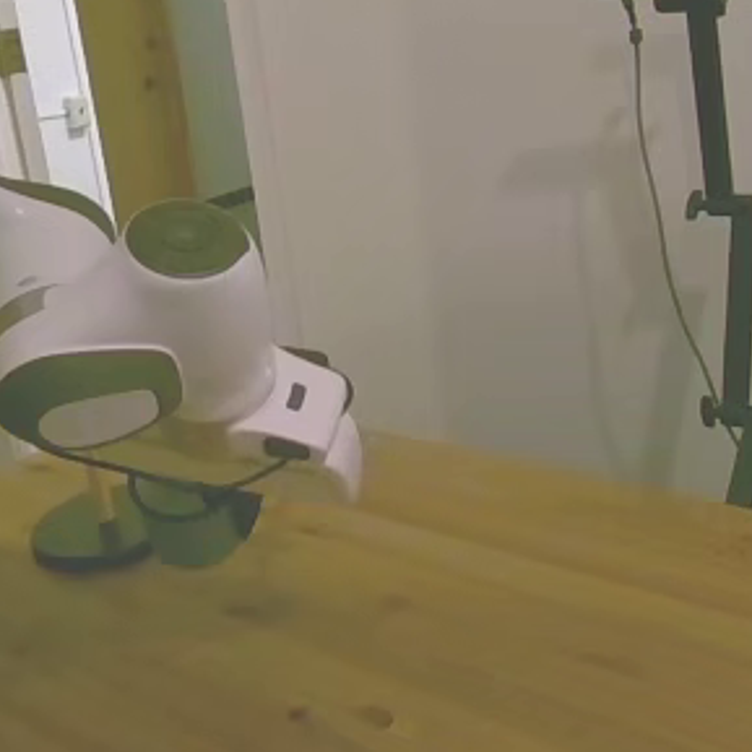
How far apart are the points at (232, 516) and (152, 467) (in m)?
0.086
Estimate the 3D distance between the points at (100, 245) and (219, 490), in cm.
23.1
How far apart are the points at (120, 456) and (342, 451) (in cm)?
17.4
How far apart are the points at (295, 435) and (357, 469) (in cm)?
7.7
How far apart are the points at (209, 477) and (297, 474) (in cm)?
7.2
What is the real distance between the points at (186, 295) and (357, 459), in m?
0.217
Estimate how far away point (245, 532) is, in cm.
81.9
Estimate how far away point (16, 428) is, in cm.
59.3
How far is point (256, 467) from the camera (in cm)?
73.0
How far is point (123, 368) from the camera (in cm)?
58.3
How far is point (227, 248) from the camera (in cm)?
58.8
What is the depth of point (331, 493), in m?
0.733
